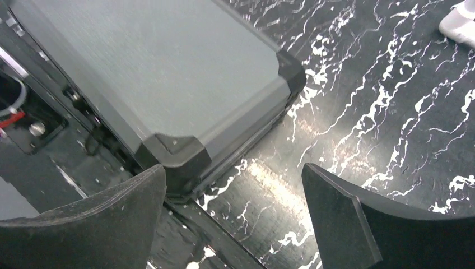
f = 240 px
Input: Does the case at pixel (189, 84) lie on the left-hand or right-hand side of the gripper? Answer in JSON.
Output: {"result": "left"}
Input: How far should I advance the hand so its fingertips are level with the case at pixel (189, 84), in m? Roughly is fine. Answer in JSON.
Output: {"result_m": 0.12}
